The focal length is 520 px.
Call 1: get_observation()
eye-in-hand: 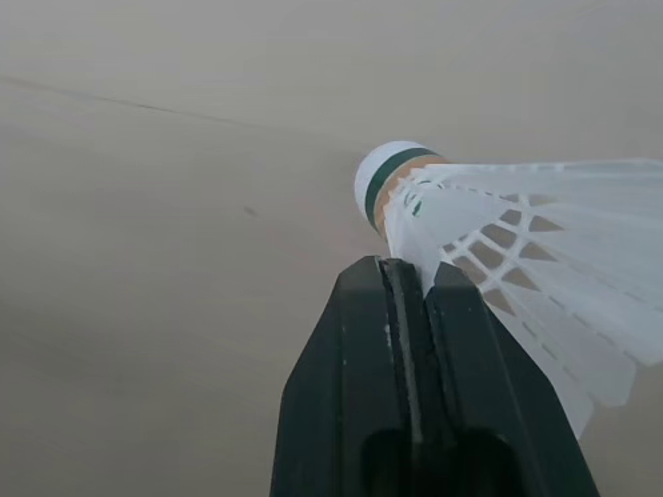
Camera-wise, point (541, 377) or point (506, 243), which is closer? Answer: It looks like point (541, 377) is nearer.
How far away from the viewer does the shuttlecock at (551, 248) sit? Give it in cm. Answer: It's roughly 12.5 centimeters from the lens.
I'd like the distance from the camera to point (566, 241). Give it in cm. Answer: Approximately 12.5 centimeters.
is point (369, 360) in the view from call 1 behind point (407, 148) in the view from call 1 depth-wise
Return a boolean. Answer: false
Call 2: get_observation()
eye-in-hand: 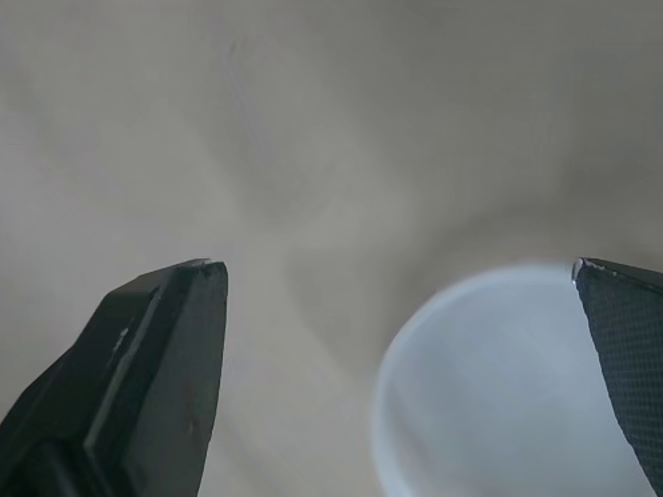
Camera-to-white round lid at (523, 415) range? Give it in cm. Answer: Approximately 10.9 centimeters.
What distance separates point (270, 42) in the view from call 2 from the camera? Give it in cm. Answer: 11.2 centimeters.
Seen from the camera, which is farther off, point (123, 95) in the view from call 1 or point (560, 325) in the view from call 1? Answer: Point (123, 95) in the view from call 1 is the farther one.
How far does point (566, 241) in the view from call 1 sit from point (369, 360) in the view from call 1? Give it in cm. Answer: 8.2 centimeters or so.
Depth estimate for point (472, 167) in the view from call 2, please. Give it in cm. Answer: I'd estimate 10.7 centimeters.
